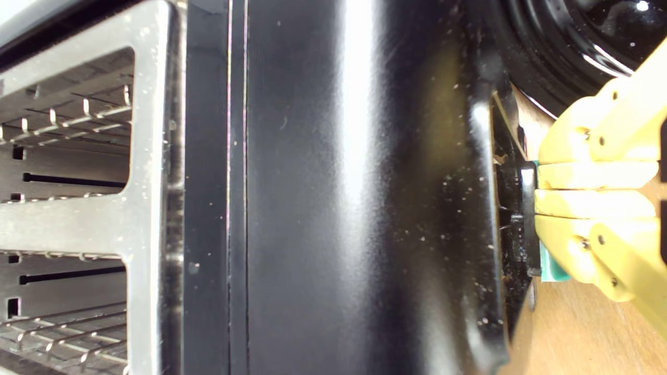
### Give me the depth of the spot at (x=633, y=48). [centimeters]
Around 29 cm.

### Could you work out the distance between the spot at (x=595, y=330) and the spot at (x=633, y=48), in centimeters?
Looks like 22 cm.

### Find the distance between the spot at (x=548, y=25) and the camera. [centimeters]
That's 31 cm.

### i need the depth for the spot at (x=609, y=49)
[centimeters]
Its depth is about 29 cm.

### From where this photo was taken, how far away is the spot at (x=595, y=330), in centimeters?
Looks like 29 cm.

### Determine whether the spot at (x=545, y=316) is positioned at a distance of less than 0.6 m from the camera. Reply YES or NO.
YES.

